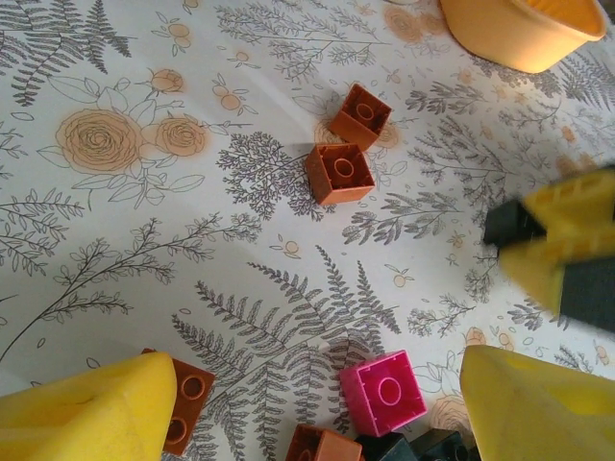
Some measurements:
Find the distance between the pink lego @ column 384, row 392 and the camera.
Approximately 184 millimeters

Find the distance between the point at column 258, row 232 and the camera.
Approximately 211 millimeters

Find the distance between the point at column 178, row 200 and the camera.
Approximately 200 millimeters

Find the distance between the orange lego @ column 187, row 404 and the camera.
Approximately 148 millimeters

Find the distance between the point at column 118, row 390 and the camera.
Approximately 72 millimeters

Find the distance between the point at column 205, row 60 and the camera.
Approximately 243 millimeters

